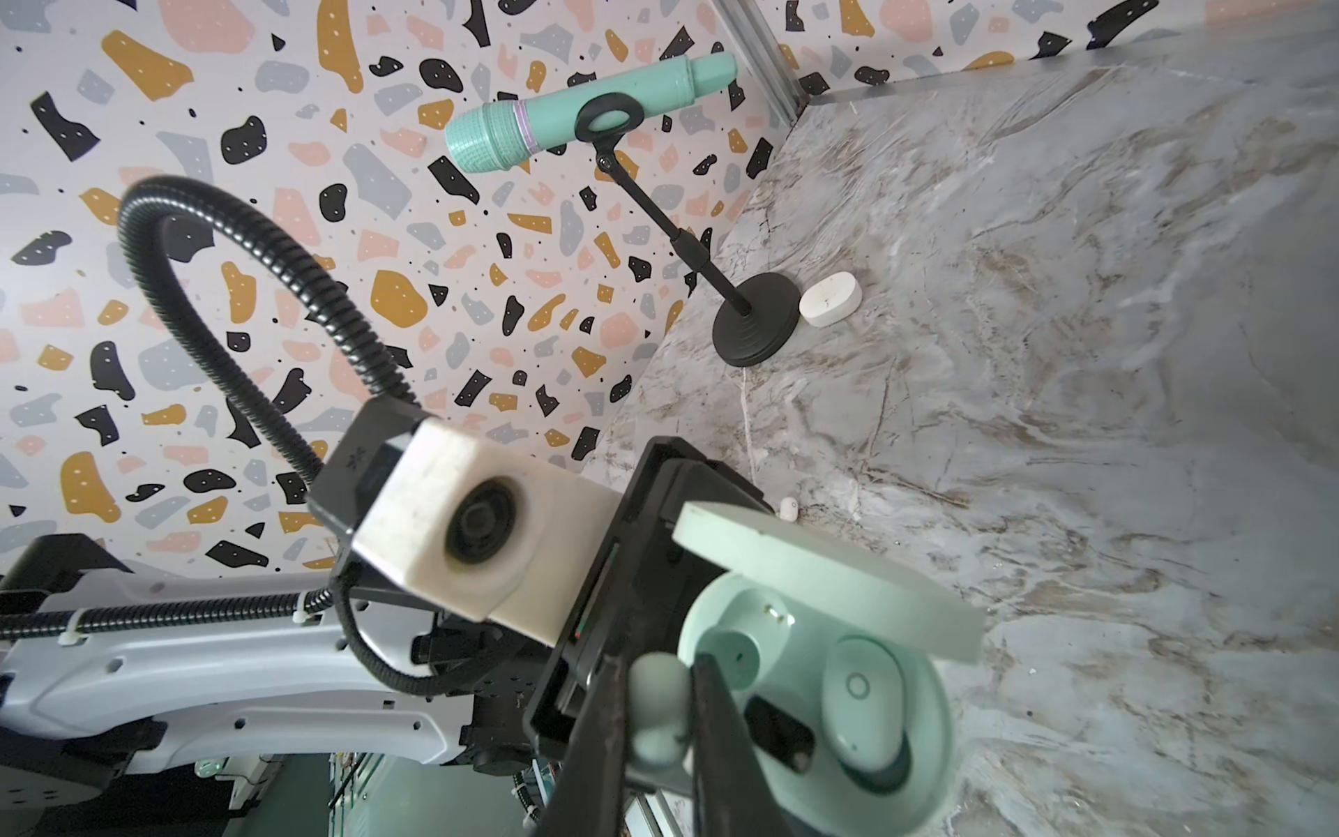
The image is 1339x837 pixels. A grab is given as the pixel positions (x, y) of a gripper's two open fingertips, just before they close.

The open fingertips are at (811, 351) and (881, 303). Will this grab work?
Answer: No

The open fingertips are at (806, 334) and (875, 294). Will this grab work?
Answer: Yes

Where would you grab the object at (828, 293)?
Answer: [[814, 338], [866, 282]]

